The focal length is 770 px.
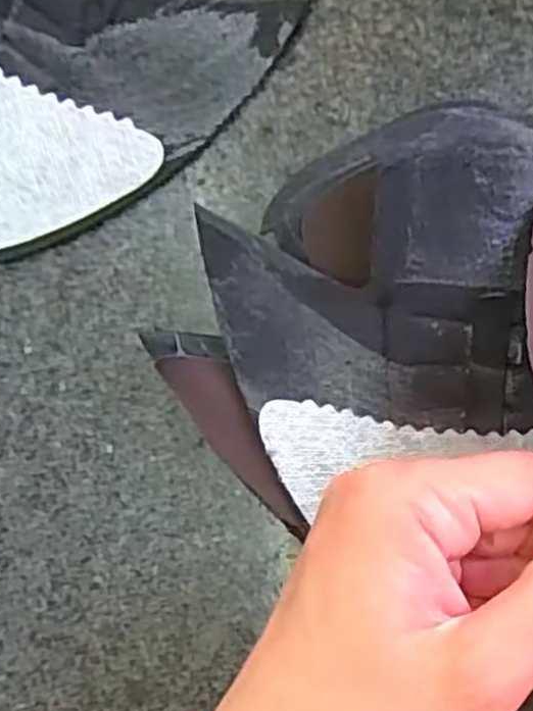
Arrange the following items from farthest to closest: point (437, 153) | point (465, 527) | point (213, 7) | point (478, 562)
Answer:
point (213, 7) → point (437, 153) → point (478, 562) → point (465, 527)

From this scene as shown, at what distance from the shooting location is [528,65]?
0.28m

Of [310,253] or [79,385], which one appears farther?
[79,385]

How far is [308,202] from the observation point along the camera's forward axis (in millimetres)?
270

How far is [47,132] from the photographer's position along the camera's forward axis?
0.31 metres

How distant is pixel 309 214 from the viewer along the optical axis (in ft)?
0.89

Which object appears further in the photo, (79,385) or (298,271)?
(79,385)

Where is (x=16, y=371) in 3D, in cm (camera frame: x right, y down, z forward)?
(-9.0, 1.0, 31.1)

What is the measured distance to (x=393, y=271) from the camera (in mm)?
263

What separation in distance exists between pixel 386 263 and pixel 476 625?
0.427ft

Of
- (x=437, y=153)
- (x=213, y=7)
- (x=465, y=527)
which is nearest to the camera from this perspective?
(x=465, y=527)

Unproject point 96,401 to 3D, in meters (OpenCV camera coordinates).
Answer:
(-0.061, 0.020, 0.303)

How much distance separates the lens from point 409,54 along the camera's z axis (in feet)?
0.95

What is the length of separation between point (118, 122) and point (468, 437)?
0.17 meters

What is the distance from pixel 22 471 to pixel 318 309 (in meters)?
0.13

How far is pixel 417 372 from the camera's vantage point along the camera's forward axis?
0.873ft

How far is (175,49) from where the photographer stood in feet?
1.00

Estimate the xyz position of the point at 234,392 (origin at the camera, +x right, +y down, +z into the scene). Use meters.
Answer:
(-0.010, 0.015, 0.280)

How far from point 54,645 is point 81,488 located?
6.1cm

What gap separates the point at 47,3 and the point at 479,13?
0.495 ft

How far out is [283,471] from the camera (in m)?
0.27

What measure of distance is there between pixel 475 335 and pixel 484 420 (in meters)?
0.03
